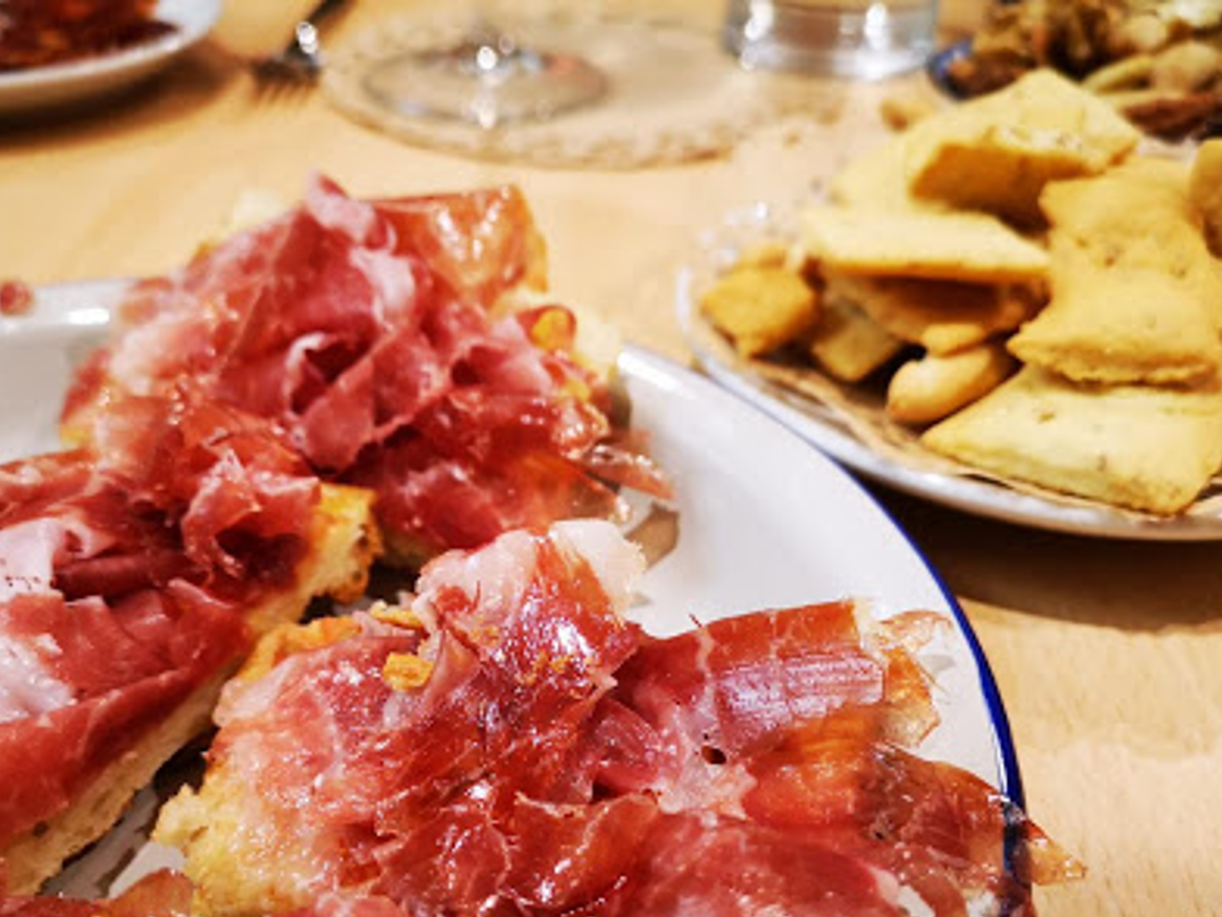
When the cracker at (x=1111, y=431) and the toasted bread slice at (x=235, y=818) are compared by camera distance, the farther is the cracker.
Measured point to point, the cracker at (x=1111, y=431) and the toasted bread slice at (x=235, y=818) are 193 millimeters apart.
